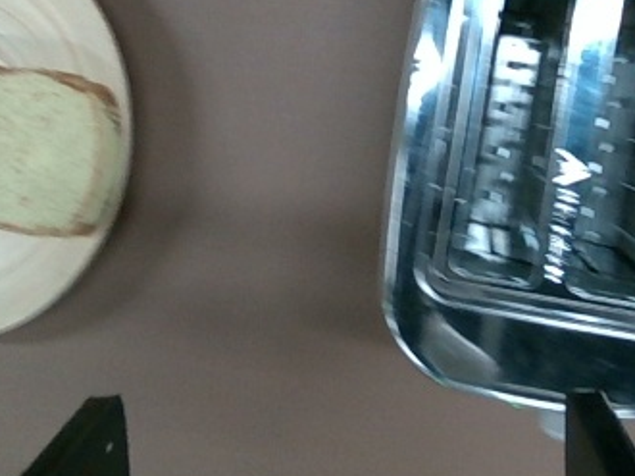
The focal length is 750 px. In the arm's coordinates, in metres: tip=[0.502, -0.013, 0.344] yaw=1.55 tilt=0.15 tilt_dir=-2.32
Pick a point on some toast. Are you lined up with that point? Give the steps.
Toast: at (22, 147)
Where the gripper would land: (412, 261)
Gap right in the picture ≈ -0.274 m
Gap up in the picture ≈ 0.049 m
Picture right, in the arm's axes = (cos(yaw), sin(yaw)) = (cos(1.55), sin(1.55)) = (0.021, 1.000)
Picture up, in the arm's axes = (-sin(yaw), cos(yaw)) = (-1.000, 0.021)
Move = gap right · picture right + gap up · picture up = -0.274 · (0.021, 1.000) + 0.049 · (-1.000, 0.021) = (-0.055, -0.273) m
Goal = tip + move = (0.502, -0.013) + (-0.055, -0.273) = (0.447, -0.286) m
Distance to move = √((-0.055)² + (-0.273)²) = 0.278 m
Lined up (within 0.02 m)? 0.278 ≥ 0.02, so no
